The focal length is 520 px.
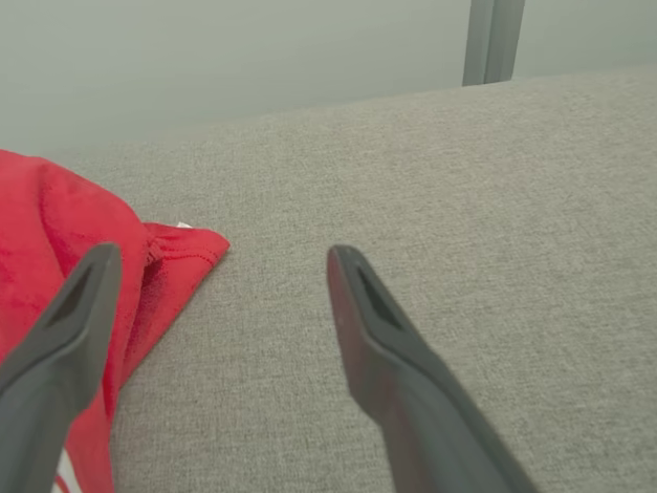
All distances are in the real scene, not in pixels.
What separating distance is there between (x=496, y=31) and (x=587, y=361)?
2.103 feet

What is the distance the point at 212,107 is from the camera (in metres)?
0.725

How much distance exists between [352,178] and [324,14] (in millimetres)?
437

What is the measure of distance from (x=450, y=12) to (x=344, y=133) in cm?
42.0

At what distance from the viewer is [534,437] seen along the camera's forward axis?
7.88 inches

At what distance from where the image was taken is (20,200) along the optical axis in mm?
183

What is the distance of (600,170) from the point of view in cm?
32.5

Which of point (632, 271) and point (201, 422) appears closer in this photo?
point (201, 422)

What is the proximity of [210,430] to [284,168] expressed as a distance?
20.0 centimetres

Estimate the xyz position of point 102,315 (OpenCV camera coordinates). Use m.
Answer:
(-0.039, 0.012, 0.083)

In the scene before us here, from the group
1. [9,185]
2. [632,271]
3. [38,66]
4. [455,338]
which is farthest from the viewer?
[38,66]

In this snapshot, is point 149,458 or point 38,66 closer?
point 149,458

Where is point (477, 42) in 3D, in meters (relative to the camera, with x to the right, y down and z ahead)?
(0.202, -0.282, 0.752)

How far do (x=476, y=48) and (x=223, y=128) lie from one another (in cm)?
46.9

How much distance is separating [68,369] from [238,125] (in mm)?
383

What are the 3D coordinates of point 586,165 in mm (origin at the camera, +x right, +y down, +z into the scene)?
(146, -48, 330)

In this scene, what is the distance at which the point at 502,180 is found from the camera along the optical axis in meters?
0.322

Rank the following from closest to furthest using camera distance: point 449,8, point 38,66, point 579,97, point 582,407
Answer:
point 582,407 → point 579,97 → point 38,66 → point 449,8

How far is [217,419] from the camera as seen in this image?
0.202m

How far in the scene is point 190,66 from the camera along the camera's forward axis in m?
0.682

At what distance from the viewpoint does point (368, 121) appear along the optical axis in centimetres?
41.0

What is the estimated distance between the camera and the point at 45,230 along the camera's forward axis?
18.8 centimetres
